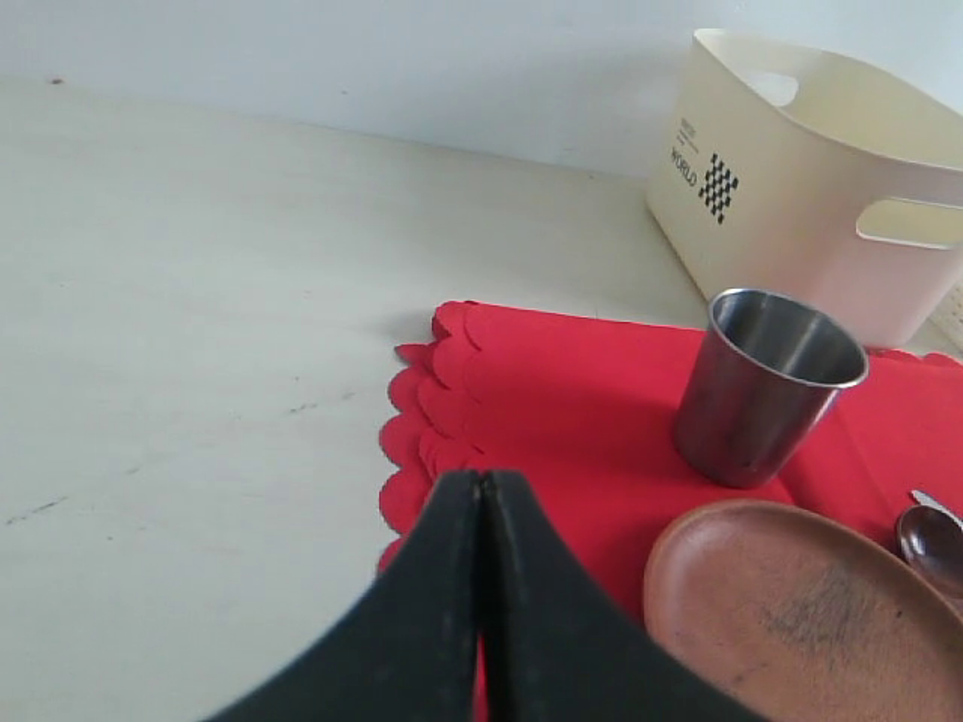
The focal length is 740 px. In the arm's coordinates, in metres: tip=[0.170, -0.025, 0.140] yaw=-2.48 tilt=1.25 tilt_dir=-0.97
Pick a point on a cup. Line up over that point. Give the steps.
Cup: at (766, 384)
Spot straight below the gripper: below the picture
Offset right in the picture ≈ 0.148 m
Offset up in the picture ≈ 0.167 m
Picture right, in the arm's axes = (cos(yaw), sin(yaw)) = (cos(-2.48), sin(-2.48)) = (-0.789, -0.614)
Picture up, in the arm's axes = (-sin(yaw), cos(yaw)) = (0.614, -0.789)
Move = offset right × picture right + offset up × picture up = 0.148 × (-0.789, -0.614) + 0.167 × (0.614, -0.789) = (-0.014, -0.223) m
Goal = tip + move = (0.170, -0.025) + (-0.014, -0.223) = (0.156, -0.248) m
Length of the move = √((-0.014)² + (-0.223)²) = 0.223 m
Lined up before the move (within 0.02 m)? 0.223 ≥ 0.02, so no
